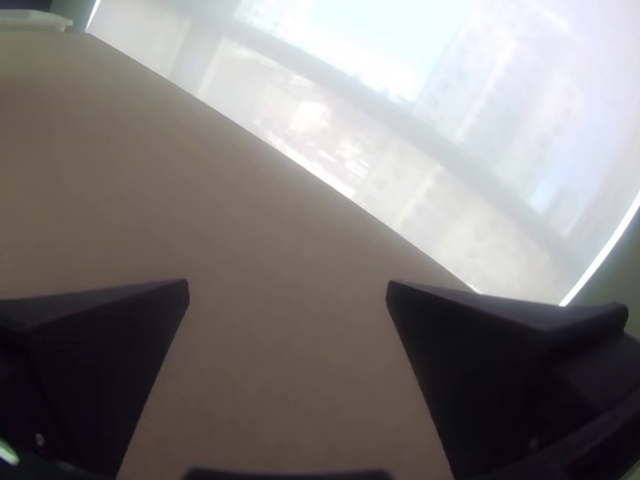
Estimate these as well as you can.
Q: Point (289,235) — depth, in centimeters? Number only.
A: 34.9
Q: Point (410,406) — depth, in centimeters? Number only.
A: 23.9
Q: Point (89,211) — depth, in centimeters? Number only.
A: 21.3
